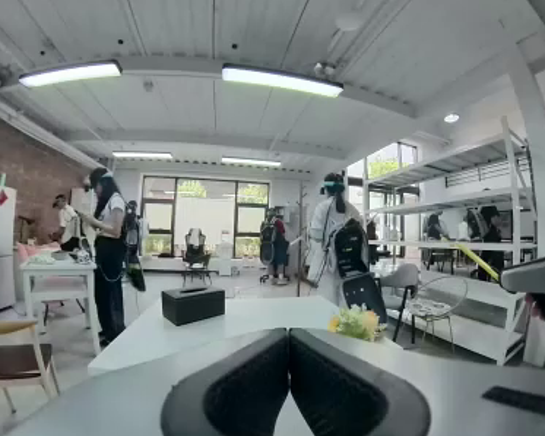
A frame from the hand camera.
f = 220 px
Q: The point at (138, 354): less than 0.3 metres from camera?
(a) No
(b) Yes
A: (a)
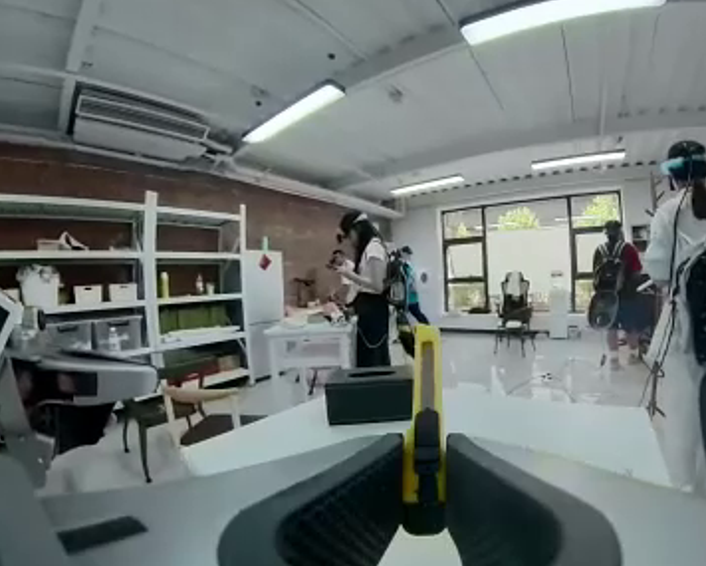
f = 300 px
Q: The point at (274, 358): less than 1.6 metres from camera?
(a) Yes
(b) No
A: (b)
